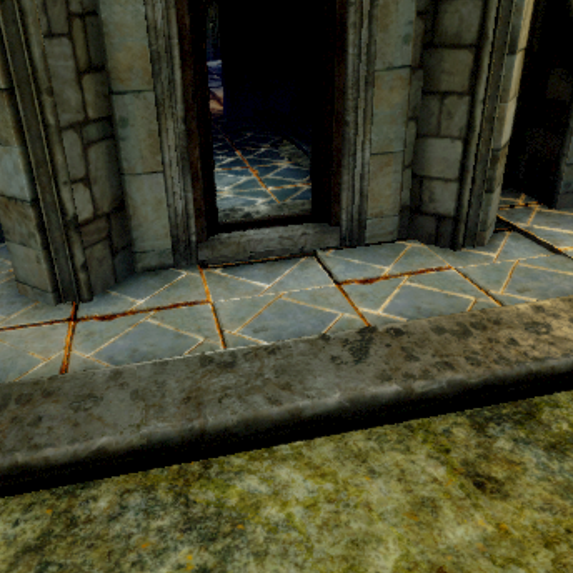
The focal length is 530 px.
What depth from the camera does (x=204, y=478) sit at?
9.69ft

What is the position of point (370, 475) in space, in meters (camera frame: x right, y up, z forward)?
(0.44, -1.01, 2.95)

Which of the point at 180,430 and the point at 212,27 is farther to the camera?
the point at 212,27

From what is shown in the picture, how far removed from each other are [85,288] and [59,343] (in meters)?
0.60

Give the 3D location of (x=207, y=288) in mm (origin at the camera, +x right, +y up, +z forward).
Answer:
(-703, -16, 4601)

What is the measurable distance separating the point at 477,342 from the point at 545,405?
545mm

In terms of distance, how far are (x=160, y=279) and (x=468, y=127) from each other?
302 cm

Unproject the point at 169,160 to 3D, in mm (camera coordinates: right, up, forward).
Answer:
(-997, 1060, 4372)

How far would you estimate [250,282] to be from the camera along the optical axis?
473 centimetres

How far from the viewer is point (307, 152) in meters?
8.23

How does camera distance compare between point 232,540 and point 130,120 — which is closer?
point 232,540

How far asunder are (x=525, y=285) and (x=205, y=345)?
270cm

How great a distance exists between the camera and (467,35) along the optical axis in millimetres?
4437

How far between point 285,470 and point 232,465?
1.00 ft

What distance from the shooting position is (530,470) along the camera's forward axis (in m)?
2.96

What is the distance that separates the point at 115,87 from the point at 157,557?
10.9 ft

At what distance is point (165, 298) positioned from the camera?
440 centimetres

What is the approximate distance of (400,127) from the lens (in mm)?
4866

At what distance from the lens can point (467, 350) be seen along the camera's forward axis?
3559 mm

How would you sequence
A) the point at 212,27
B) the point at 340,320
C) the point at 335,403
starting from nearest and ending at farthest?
the point at 335,403
the point at 340,320
the point at 212,27

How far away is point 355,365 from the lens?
11.2ft

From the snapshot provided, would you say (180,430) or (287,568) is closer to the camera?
(287,568)

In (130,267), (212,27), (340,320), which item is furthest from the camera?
(212,27)
